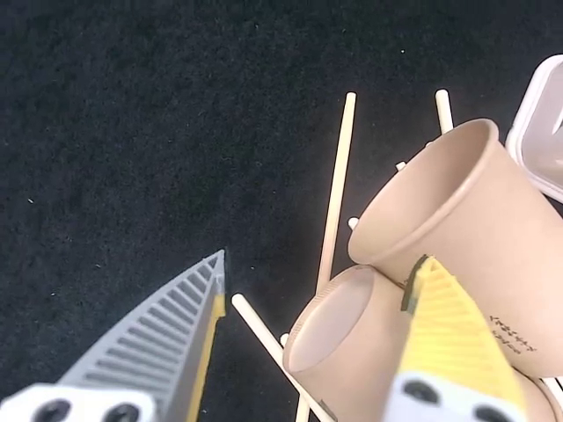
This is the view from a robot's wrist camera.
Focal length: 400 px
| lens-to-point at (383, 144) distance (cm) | 20 |
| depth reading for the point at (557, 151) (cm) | 21 |
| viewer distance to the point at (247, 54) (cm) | 20 |
